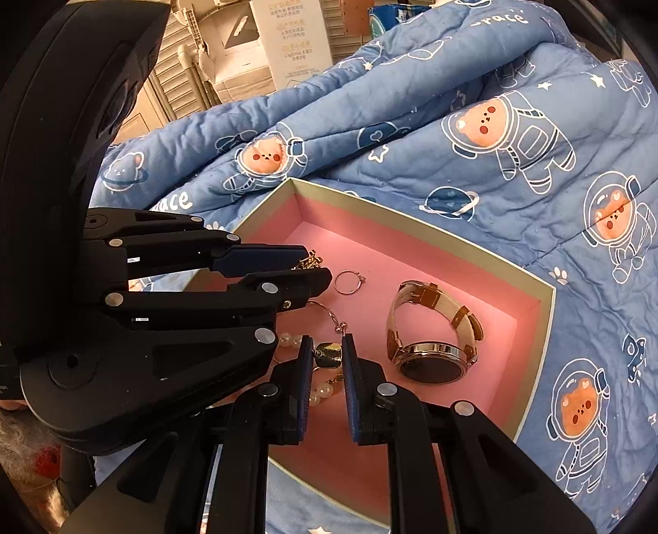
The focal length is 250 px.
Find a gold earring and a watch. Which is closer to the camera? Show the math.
Gold earring: at (329, 355), depth ≈ 11.9 cm
Watch: at (432, 333), depth ≈ 15.2 cm
Compare the depths: 11.9 < 15.2
Closer to the camera: gold earring
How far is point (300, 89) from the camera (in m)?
0.212
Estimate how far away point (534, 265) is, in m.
0.160
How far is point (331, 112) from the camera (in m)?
0.185
